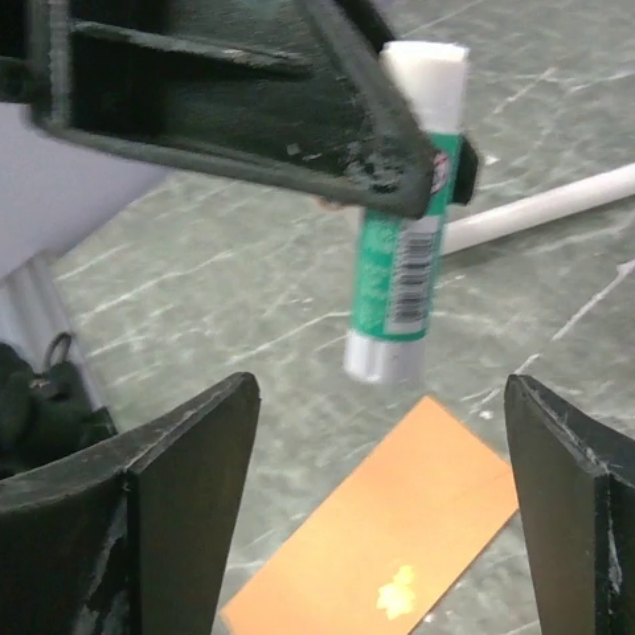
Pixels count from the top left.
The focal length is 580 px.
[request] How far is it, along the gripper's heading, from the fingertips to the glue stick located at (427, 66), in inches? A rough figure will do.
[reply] That'd be 1 in.
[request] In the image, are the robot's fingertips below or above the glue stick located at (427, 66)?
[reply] The robot's fingertips appear below the glue stick located at (427, 66) in the image.
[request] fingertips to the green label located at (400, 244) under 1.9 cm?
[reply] Nope
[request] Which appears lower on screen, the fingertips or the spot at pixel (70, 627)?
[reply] The spot at pixel (70, 627) is lower in the frame.
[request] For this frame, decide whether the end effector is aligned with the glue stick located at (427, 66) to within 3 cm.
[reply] Nope
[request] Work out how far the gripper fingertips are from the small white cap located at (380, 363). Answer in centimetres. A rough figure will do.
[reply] 2 cm away.
